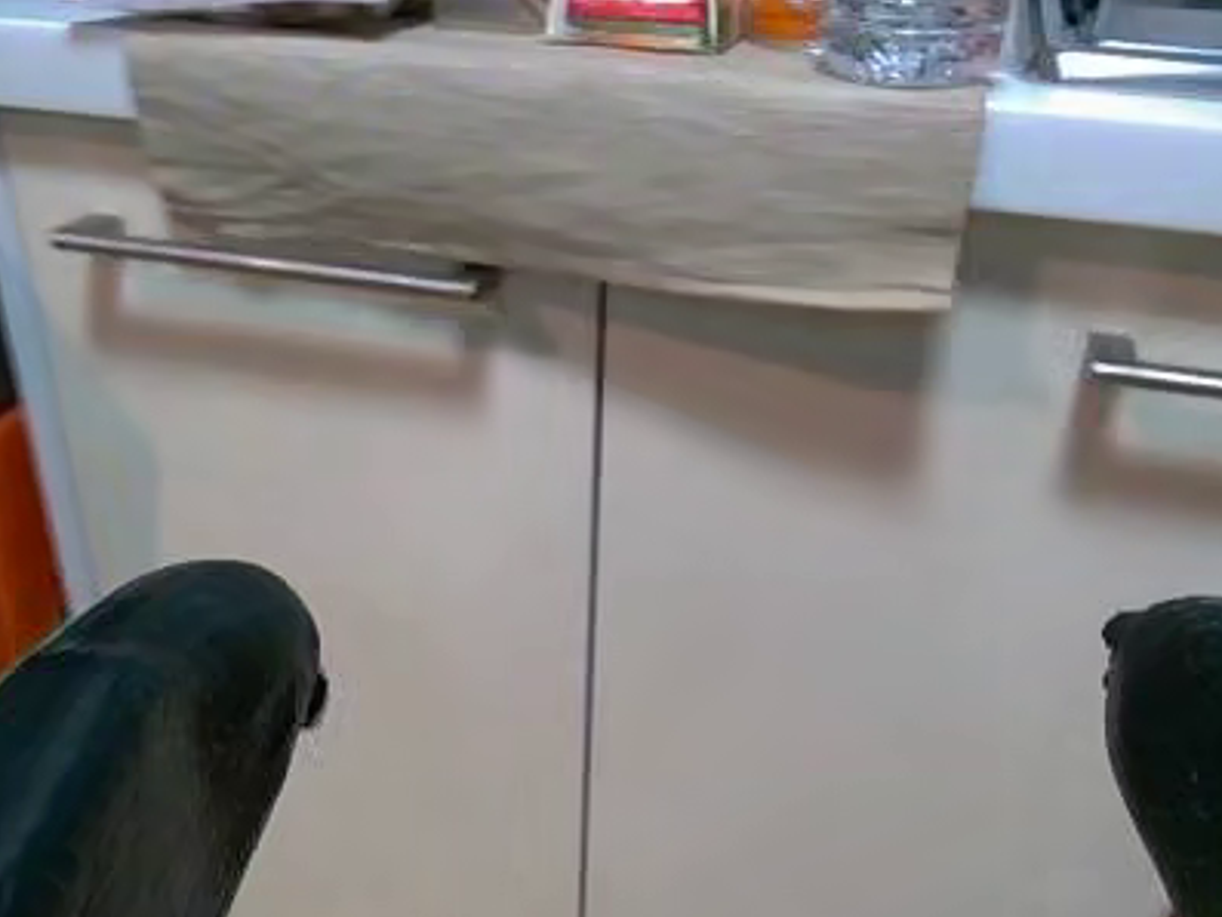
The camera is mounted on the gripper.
the brown paper sheet est. width (m):
0.086
